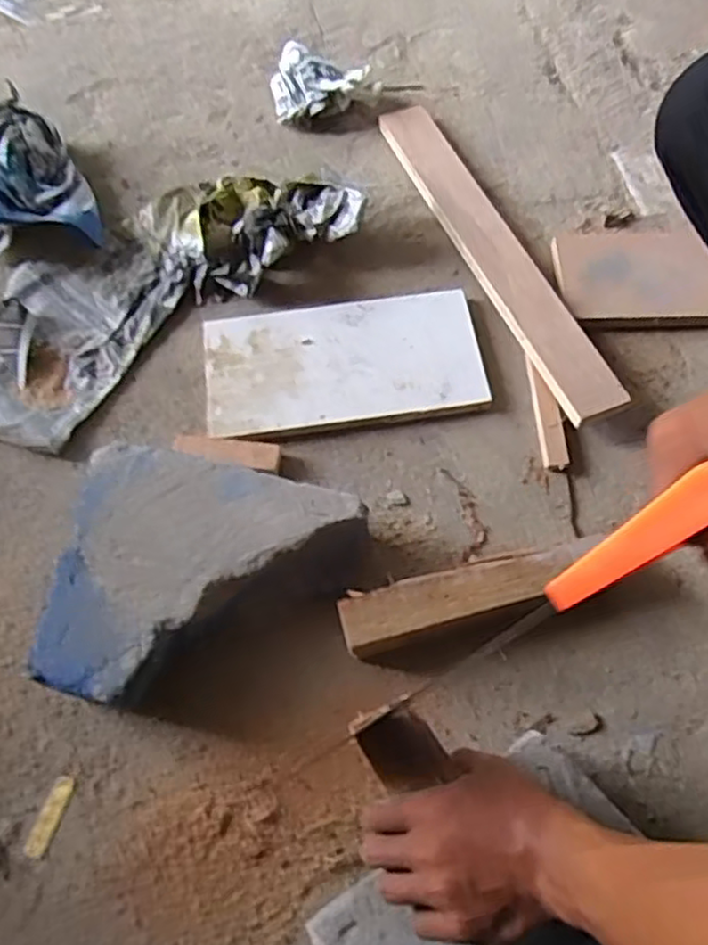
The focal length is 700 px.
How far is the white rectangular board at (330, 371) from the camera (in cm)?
69.3
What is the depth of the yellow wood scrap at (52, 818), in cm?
53.4
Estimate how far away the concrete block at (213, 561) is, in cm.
56.9
